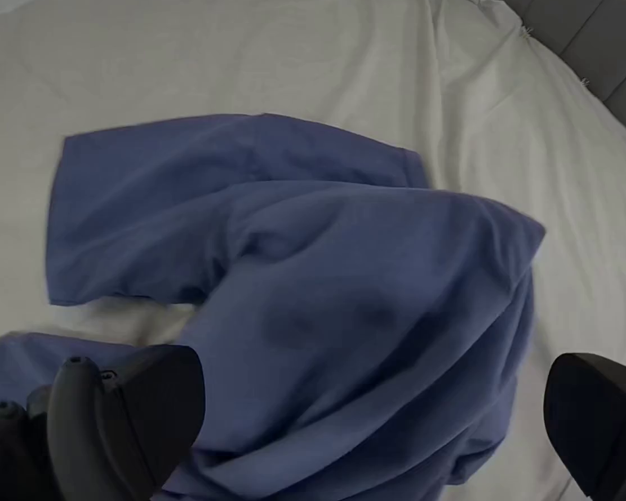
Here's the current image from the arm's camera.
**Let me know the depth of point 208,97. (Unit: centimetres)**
30.4 centimetres

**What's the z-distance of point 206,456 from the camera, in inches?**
5.8 inches

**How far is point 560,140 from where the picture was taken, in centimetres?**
38.2 centimetres

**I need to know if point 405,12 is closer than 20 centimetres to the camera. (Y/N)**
N

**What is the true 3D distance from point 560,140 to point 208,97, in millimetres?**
515 millimetres

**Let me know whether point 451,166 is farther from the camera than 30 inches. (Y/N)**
N

